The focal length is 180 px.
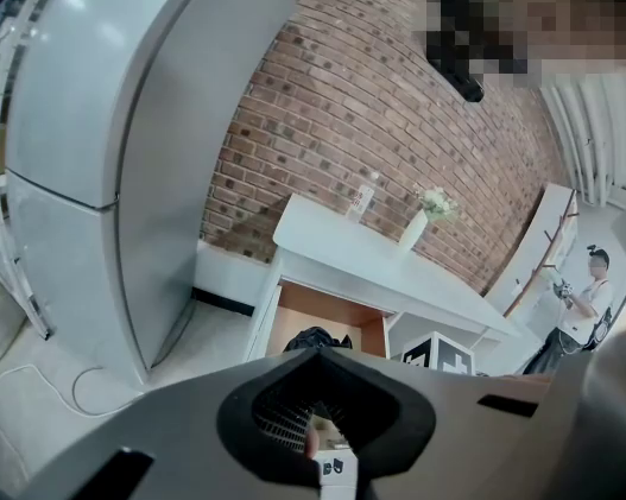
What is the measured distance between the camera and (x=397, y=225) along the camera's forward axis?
34.96 inches

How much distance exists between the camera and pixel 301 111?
0.64 m

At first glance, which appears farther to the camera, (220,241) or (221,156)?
(220,241)

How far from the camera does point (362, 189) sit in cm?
68.6

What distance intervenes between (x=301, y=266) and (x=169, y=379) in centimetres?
76.3

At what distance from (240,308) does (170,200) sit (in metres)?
0.70

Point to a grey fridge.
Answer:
[113, 138]

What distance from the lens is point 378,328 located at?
41.7 centimetres

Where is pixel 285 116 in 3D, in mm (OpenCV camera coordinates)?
(-111, -546, 643)

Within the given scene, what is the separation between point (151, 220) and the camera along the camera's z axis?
34.6cm

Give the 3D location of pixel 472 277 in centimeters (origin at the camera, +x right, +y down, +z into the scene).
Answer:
(124.9, 19.7, 111.9)

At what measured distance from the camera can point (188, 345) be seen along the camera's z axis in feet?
2.17

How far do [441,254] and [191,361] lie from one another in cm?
147.3

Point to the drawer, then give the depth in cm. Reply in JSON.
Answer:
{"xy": [291, 321], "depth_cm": 41.6}

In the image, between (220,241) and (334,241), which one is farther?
(220,241)

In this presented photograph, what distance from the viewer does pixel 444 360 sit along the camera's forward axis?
13.2 cm

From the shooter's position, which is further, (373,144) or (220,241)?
(220,241)

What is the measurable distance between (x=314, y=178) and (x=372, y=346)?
67.7cm

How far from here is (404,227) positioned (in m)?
0.90
